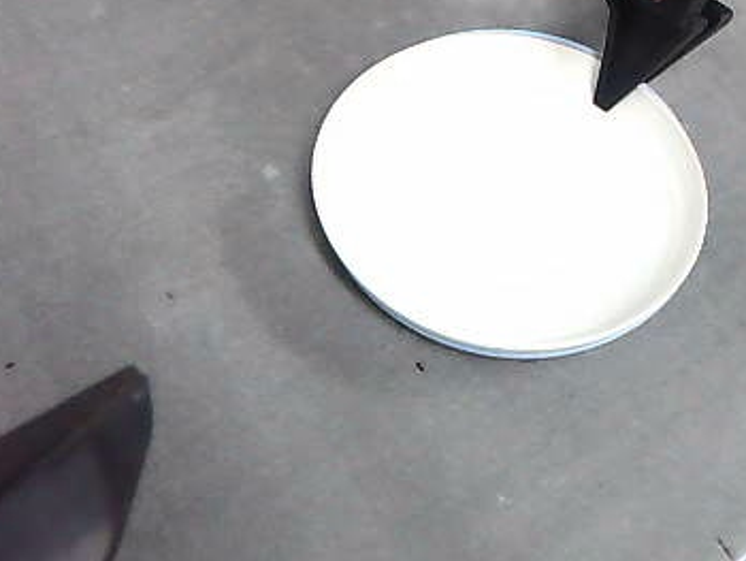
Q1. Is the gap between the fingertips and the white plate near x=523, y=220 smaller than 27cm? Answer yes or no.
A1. no

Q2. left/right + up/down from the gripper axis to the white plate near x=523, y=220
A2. right by 0.4cm / down by 14.0cm

